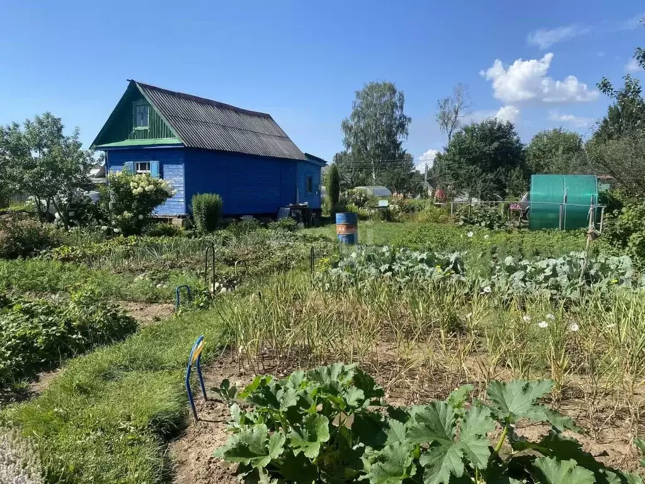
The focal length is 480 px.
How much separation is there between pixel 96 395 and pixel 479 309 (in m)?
2.72

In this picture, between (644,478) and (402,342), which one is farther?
(402,342)

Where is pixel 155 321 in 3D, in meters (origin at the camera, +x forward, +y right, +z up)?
(5.05, -1.76, -0.84)

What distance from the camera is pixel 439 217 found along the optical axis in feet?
54.9

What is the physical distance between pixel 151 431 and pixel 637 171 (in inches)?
552

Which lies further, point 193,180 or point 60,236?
point 193,180

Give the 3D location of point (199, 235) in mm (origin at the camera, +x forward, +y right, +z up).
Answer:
(12352, -3172, 171)

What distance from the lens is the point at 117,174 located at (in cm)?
1286

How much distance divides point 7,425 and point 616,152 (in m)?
15.7

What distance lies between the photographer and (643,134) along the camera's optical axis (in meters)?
10.7

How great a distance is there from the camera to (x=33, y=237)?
384 inches

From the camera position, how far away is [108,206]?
41.1 feet

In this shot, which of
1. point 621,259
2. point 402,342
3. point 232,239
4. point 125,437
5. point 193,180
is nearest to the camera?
point 125,437

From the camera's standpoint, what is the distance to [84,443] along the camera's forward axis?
2.41 meters

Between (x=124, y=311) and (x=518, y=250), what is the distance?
5340 millimetres

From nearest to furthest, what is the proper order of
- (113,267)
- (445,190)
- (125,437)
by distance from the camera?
(125,437) → (113,267) → (445,190)

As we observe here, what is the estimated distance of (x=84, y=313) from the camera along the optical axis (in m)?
4.53

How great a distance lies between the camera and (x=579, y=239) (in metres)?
10.0

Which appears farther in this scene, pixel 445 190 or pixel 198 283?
pixel 445 190

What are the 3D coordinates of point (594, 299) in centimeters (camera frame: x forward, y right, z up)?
(400, 229, -48)

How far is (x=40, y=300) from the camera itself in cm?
474

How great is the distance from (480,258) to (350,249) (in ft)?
9.88

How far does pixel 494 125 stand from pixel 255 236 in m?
20.6
